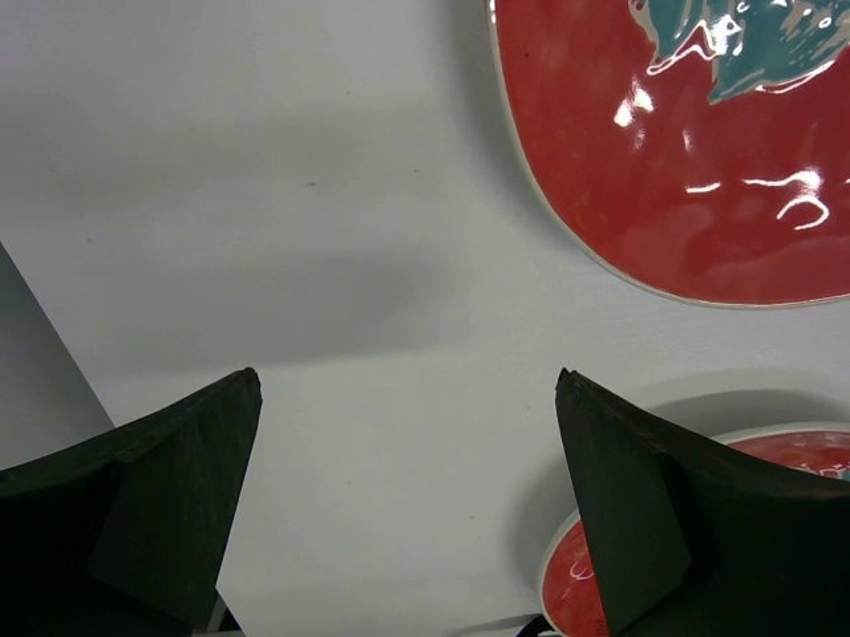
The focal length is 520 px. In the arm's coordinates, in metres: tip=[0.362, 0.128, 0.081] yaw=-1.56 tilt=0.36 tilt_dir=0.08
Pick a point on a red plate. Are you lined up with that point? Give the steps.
Red plate: pixel (704, 186)
Going straight down, the gripper lands at: (416, 278)
Error right in the image ≈ 0.099 m
Error up in the image ≈ 0.041 m
Image right, in the arm's axes = (cos(yaw), sin(yaw)) = (cos(-1.56), sin(-1.56)) = (0.011, -1.000)
Image up, in the arm's axes = (-sin(yaw), cos(yaw)) = (1.000, 0.011)
Move = error right × image right + error up × image up = 0.099 × (0.011, -1.000) + 0.041 × (1.000, 0.011) = (0.042, -0.099) m
Goal = tip + move = (0.362, 0.128) + (0.042, -0.099) = (0.404, 0.029) m
Length of the move = √(0.042² + (-0.099)²) = 0.108 m
Lined up (within 0.02 m)? 0.108 ≥ 0.02, so no
